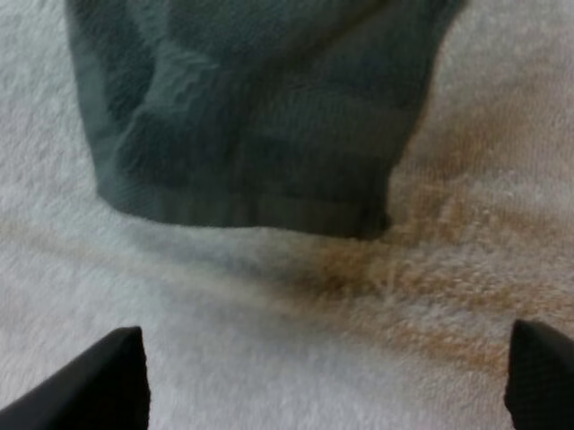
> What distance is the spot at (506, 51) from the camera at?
roughly 28.5 cm
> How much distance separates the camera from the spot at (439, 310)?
roughly 28.5 cm
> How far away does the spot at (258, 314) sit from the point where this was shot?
roughly 29.3 cm
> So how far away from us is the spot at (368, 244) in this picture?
roughly 28.8 cm
